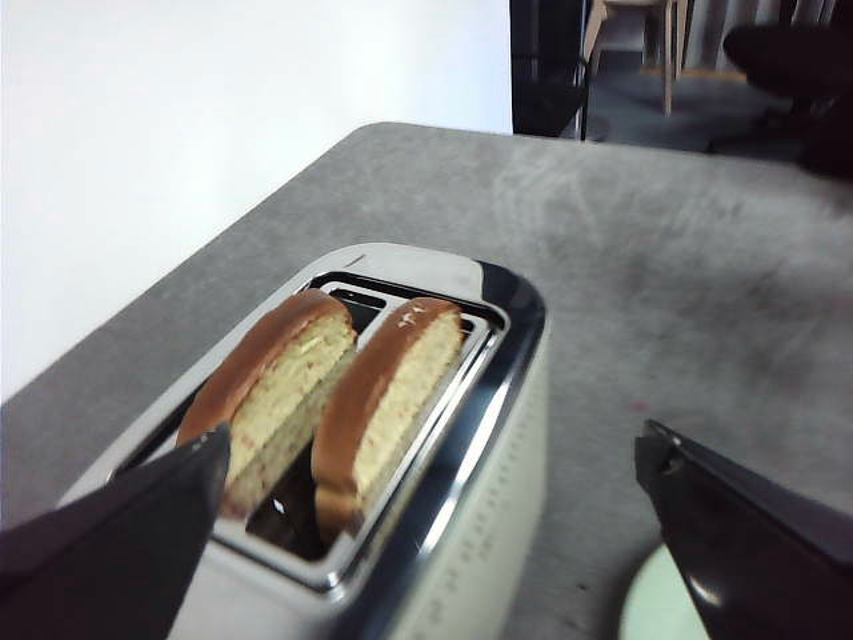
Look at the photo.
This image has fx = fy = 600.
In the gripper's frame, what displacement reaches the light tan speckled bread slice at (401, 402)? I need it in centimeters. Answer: Left by 1.4 cm, down by 4.7 cm, forward by 10.6 cm
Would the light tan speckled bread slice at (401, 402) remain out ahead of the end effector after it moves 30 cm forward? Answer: No
